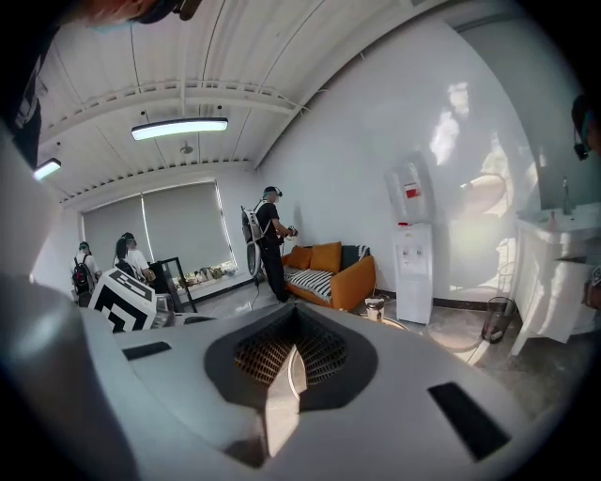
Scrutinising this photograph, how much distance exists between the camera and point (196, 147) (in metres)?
2.120

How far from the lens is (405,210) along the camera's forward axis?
3.098ft

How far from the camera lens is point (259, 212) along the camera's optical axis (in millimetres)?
1902

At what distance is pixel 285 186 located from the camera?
8.663 feet

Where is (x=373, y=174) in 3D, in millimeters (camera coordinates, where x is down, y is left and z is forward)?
(-660, -790, 1303)

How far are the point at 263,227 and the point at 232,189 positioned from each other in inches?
83.30

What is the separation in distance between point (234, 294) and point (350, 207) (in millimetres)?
2787

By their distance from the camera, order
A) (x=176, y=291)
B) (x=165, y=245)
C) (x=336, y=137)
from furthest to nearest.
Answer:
(x=165, y=245) → (x=176, y=291) → (x=336, y=137)

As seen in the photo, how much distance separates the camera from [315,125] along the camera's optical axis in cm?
170.2

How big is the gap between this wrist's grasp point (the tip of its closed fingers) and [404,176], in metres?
1.234

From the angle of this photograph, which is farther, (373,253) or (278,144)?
(278,144)

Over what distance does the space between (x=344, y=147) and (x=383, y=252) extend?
129.0cm

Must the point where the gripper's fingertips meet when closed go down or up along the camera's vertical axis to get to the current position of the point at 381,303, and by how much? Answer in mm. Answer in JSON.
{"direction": "down", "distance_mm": 256}

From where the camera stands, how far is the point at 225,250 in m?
3.221

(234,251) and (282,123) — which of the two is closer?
(282,123)

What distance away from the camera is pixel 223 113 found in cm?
156.4

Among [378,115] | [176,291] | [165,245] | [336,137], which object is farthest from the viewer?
[165,245]

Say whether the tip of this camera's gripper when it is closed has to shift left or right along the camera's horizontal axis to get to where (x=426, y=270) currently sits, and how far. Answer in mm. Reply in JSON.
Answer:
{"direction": "right", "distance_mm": 982}

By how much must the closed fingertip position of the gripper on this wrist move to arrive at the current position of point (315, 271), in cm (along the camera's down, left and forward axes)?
(42.2, -26.6, 181.8)

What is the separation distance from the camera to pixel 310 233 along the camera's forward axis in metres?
2.372

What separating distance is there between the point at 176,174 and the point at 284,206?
8.582ft

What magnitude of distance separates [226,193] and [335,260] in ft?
9.860

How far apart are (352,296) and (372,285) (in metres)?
0.396

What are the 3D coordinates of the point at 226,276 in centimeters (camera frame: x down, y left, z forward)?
(89.0, 160.5, 298.7)

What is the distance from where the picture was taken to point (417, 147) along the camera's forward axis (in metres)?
0.884

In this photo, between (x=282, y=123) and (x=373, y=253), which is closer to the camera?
(x=373, y=253)

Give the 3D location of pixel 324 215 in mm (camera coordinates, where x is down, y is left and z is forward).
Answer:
(-321, -394, 2026)
